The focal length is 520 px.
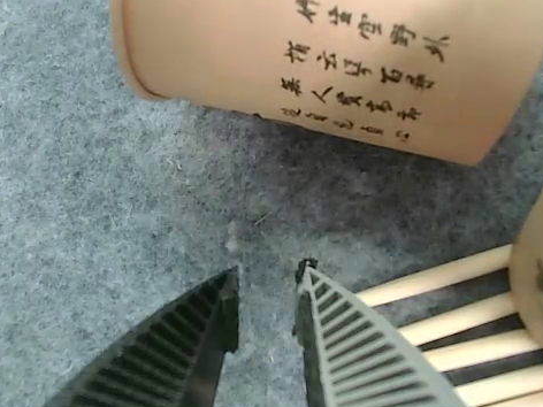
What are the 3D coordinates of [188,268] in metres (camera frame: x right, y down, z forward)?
(-0.026, 0.020, 0.163)

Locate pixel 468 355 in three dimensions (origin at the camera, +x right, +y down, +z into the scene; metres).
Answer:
(0.051, 0.040, 0.137)

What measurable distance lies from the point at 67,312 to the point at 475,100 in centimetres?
13.8

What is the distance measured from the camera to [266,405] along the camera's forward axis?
0.150 m

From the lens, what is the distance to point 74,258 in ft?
0.569

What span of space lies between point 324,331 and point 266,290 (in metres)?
0.057

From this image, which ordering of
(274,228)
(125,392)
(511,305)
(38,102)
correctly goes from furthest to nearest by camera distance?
(38,102), (274,228), (511,305), (125,392)

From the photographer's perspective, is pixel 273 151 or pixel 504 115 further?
pixel 273 151

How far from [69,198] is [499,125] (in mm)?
136

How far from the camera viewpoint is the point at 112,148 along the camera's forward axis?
17.7 cm

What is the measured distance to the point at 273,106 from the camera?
123 millimetres

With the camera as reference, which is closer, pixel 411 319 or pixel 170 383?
pixel 170 383

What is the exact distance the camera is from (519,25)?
99mm

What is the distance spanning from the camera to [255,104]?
12.4cm

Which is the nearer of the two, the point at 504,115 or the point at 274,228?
the point at 504,115

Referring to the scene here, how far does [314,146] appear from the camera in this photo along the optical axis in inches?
6.28

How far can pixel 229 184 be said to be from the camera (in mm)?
164

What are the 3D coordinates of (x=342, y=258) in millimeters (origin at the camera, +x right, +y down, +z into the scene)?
(21, 16, 152)

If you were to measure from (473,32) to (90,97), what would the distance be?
0.432 feet

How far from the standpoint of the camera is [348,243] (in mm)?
152

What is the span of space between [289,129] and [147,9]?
0.064m

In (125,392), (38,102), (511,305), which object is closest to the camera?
(125,392)

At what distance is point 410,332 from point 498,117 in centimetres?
6.3
